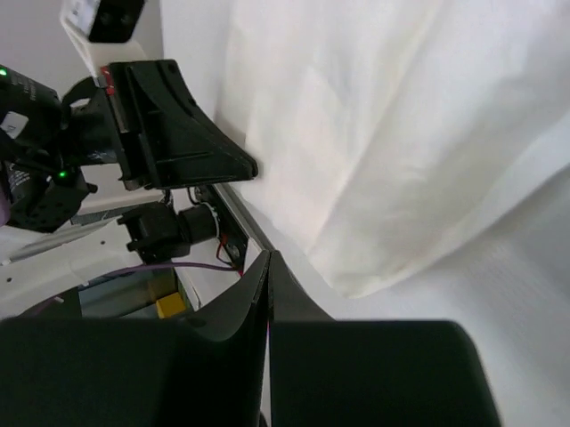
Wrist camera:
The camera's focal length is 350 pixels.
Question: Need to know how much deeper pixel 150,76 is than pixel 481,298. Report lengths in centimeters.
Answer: 3.9 cm

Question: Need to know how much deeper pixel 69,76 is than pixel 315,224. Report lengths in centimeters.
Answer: 36.8 cm

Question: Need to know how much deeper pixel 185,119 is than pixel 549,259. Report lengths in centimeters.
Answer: 8.4 cm

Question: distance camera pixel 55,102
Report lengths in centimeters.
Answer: 28.7 cm

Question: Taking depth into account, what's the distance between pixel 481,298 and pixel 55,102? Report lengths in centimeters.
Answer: 35.8 cm

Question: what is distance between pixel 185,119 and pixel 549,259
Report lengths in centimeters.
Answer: 25.4 cm

